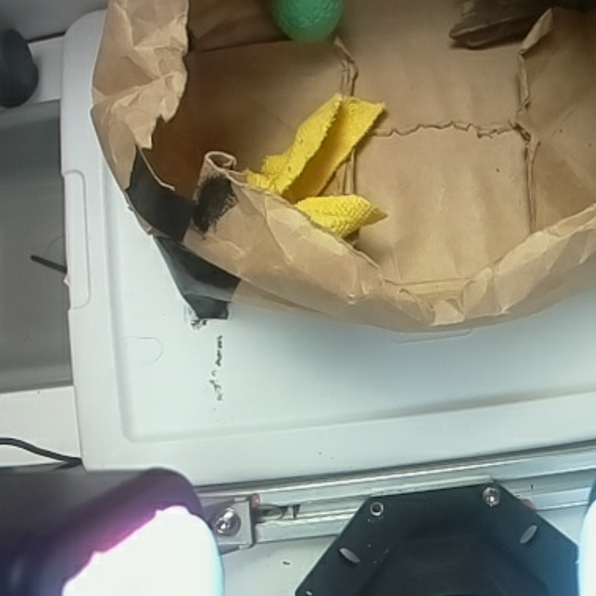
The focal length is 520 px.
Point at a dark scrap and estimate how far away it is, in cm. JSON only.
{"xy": [506, 18], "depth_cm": 28.4}
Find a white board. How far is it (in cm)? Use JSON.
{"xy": [418, 391], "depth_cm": 29.0}
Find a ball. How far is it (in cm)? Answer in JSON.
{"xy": [306, 2], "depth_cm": 25.9}
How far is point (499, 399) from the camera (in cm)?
28.9
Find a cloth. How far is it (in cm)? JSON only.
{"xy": [319, 153], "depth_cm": 28.2}
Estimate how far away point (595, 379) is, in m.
0.288
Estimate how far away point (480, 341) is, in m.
0.291
